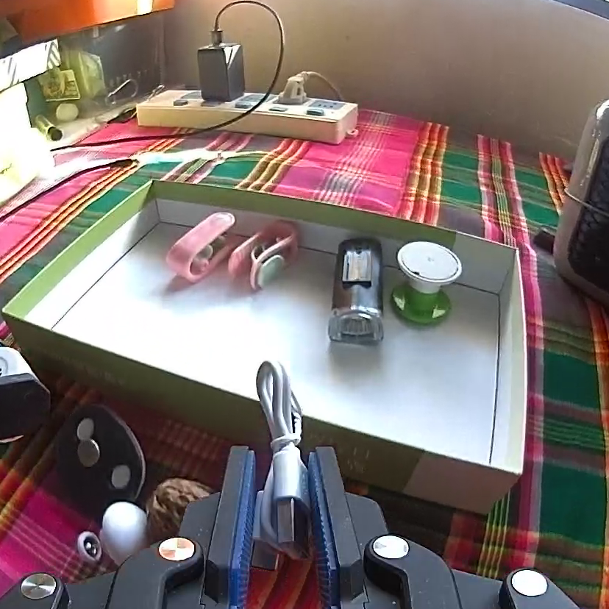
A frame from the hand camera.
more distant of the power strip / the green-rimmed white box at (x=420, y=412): The power strip.
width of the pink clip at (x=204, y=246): 27 mm.
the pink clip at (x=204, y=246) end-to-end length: 48 mm.
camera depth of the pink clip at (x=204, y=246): 250 mm.
